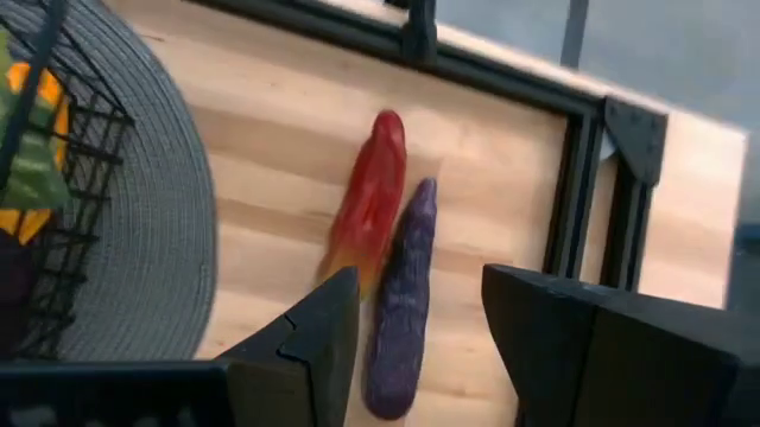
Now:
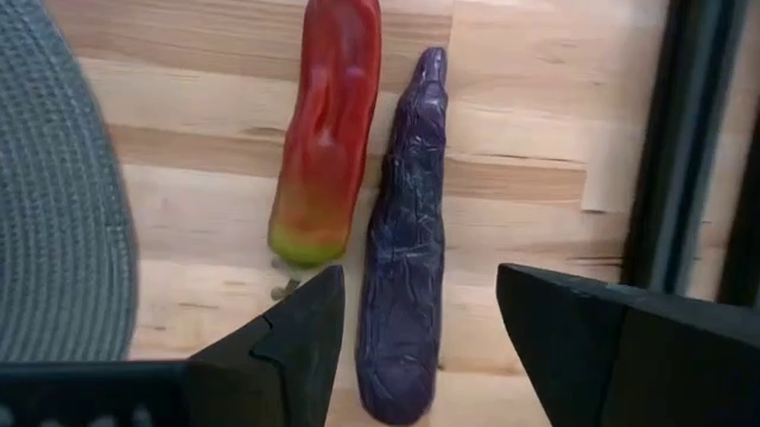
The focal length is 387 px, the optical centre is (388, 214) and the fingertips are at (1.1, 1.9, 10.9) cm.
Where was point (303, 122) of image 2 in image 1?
[356, 214]
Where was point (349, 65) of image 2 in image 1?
[387, 184]
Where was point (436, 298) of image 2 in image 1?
[422, 332]
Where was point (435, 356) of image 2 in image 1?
[418, 373]
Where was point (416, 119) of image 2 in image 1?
[418, 219]
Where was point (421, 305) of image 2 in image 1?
[414, 334]
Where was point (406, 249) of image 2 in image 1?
[408, 296]
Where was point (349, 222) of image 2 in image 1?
[374, 278]
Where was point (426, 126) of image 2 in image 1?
[424, 224]
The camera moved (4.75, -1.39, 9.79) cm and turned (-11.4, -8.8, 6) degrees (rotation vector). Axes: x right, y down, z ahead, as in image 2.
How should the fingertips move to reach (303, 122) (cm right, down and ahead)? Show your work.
In image 1: (356, 214)
Lens distortion: small
Without the rotation = (356, 214) rotated by (11.4, 8.8, -6) degrees = (412, 136)
Disparity in x = 412 − 303 = 109 px
Pixels from centre = 412 − 388 = 24 px
Depth = (focal length × move right − pixels from centre × move ahead) / disparity = (387 × 4.75 − 24 × 9.79) / 109 = (1838.25 − 234.96) / 109 = 1603.29 / 109 = 14.7 cm
Right of the camera = (x − centre x) × depth / focal length = (303 − 388) × 14.7 / 387 = -3.2 cm
Down from the camera = (y − centre y) × depth / focal length = (122 − 214) × 14.7 / 387 = -3.5 cm
Offset = (right, down, depth) − fingertips = (-3.2, -3.5, 14.7) − (1.1, 1.9, 10.9) = (-4.3, -5.4, 3.8) cm
Would closing now pinch that exact spot? no
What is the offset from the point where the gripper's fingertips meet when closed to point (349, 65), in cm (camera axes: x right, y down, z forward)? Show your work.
In image 1: (387, 184)
Lens distortion: small
Without the rotation = (387, 184) rotated by (11.4, 8.8, -6) degrees = (441, 101)
Disparity in x = 441 − 349 = 92 px
Pixels from centre = 441 − 388 = 53 px
Depth = (focal length × move right − pixels from centre × move ahead) / disparity = (387 × 4.75 − 53 × 9.79) / 92 = (1838.25 − 518.87) / 92 = 1319.38 / 92 = 14.3 cm
Right of the camera = (x − centre x) × depth / focal length = (349 − 388) × 14.3 / 387 = -1.4 cm
Down from the camera = (y − centre y) × depth / focal length = (65 − 214) × 14.3 / 387 = -5.5 cm
Offset = (right, down, depth) − fingertips = (-1.4, -5.5, 14.3) − (1.1, 1.9, 10.9) = (-2.5, -7.4, 3.4) cm
Would closing now pinch that exact spot? no
